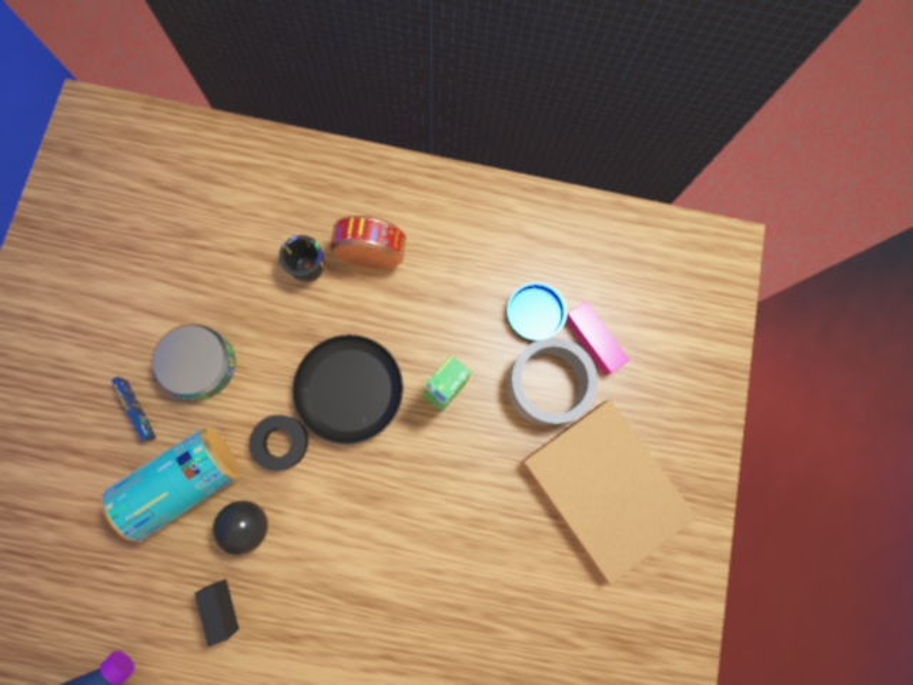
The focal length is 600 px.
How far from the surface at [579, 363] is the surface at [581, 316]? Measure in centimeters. 6 centimeters
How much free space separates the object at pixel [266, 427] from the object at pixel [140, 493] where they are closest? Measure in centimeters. 2 centimeters
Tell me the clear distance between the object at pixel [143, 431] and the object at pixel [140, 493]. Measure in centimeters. 3 centimeters
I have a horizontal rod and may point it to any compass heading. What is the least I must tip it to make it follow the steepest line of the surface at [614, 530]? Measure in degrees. 0 degrees
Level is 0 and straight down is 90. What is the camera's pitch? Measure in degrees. 78 degrees
